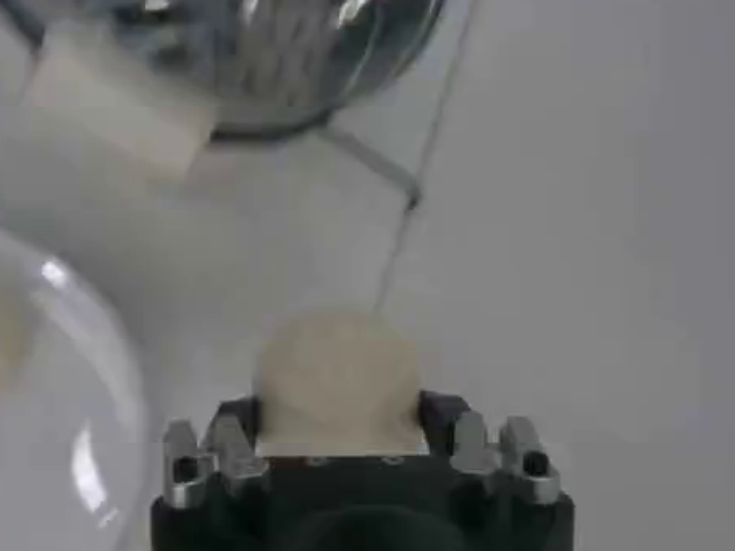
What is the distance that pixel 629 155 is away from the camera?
33.80 inches

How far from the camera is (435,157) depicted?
636 millimetres

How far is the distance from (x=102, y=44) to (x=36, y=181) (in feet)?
0.669

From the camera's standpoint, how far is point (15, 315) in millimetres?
360

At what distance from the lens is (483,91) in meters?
0.681

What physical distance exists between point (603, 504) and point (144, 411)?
66.2cm

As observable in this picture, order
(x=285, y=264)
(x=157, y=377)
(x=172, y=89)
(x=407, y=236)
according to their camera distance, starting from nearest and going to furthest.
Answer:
(x=172, y=89), (x=157, y=377), (x=285, y=264), (x=407, y=236)

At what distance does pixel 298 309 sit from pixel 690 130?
2.734 feet

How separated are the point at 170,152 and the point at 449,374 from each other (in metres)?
0.446

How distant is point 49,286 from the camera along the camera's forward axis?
36.6 centimetres

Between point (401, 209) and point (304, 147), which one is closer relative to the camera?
point (304, 147)

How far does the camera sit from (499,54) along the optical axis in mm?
706

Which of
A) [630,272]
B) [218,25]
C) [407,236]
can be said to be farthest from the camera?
[630,272]

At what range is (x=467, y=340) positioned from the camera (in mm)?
641

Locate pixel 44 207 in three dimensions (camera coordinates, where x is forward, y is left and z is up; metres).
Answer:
(0.385, 0.251, 0.053)

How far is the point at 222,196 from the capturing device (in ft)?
1.559

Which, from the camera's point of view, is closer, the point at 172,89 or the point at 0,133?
the point at 172,89

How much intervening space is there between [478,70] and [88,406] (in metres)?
0.584

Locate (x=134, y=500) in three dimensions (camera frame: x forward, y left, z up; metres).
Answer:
(0.403, 0.187, -0.180)

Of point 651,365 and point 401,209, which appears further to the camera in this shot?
point 651,365

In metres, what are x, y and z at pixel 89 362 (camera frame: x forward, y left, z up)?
(0.386, 0.215, -0.067)

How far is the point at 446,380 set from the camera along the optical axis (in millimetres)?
619

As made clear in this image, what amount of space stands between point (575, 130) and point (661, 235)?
25.2cm
